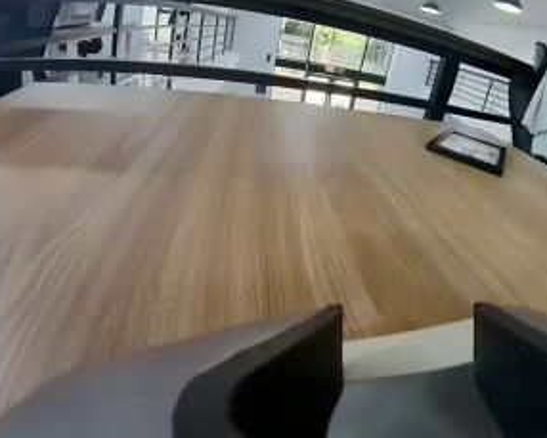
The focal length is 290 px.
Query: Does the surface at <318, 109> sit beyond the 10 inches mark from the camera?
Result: yes
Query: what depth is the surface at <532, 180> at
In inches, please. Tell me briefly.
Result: Roughly 14.9 inches from the viewpoint.
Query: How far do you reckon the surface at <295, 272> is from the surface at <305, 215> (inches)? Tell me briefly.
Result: Around 3.0 inches.
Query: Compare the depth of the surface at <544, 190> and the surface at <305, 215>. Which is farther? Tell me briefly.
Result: The surface at <544, 190>, I'd say.
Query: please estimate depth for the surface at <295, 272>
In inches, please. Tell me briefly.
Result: Somewhere near 8.7 inches.
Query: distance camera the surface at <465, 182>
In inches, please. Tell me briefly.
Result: Roughly 14.1 inches from the viewpoint.
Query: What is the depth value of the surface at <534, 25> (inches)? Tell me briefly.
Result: Approximately 112.5 inches.
